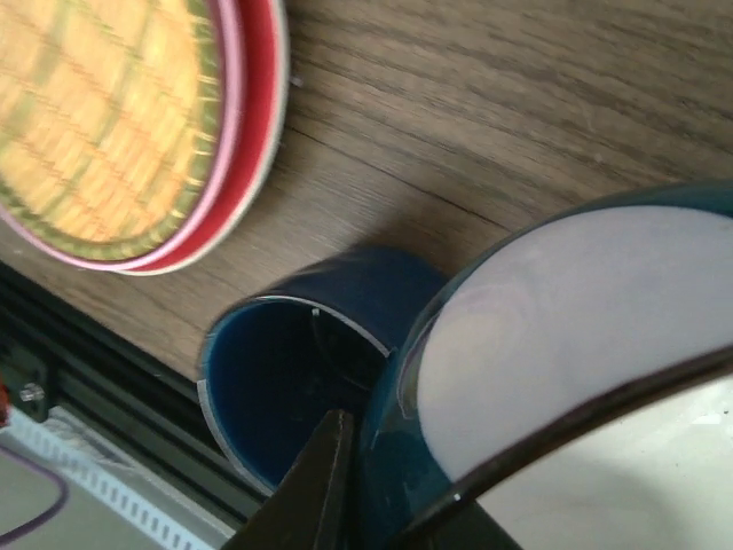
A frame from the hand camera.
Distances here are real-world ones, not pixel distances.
point (100, 219)–point (466, 450) distance:
24 cm.
greater camera distance (point (100, 219), point (730, 370)):
Point (100, 219).
point (466, 450) z distance from camera:
7 cm.
3D dist point (543, 512) to point (480, 421):
7 cm.
range to point (480, 421):
7 cm.
estimated 3D distance, point (418, 486) to point (730, 370):
4 cm.
nearest pick (point (543, 512), point (585, 284)):
Point (585, 284).
